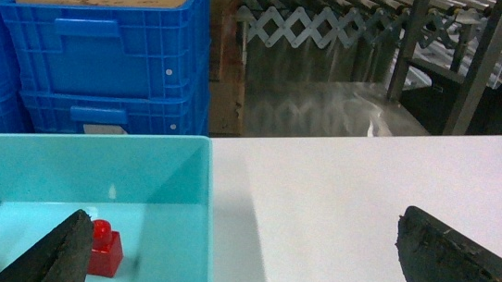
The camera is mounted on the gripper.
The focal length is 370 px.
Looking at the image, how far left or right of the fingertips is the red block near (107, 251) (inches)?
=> Left 4.4 inches
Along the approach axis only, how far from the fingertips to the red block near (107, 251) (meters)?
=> About 0.183 meters
